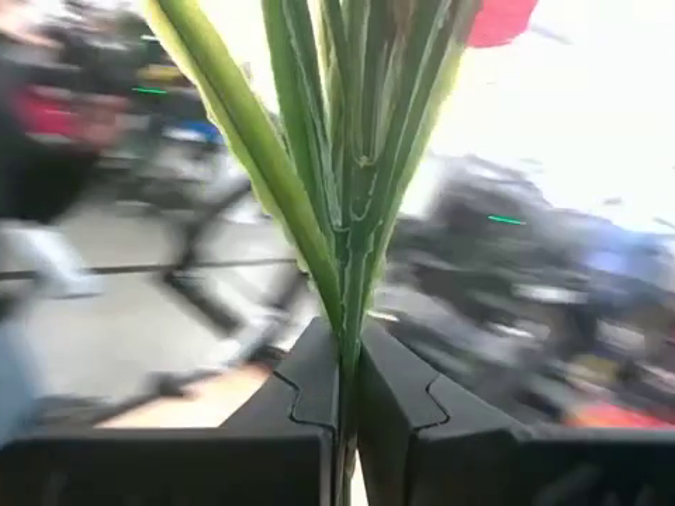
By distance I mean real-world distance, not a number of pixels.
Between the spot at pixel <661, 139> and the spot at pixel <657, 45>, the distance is sixty-two centimetres.
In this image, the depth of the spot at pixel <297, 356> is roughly eight centimetres.
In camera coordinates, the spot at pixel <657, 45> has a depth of three hundred twenty centimetres.
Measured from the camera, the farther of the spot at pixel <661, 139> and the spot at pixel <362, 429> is the spot at pixel <661, 139>.
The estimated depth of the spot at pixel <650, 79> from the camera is three hundred twenty-three centimetres.
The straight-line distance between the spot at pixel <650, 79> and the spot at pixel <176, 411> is three hundred seventy-five centimetres.
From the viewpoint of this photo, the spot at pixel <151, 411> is fifty-eight centimetres away.
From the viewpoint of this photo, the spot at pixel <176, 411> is sixty-one centimetres away.
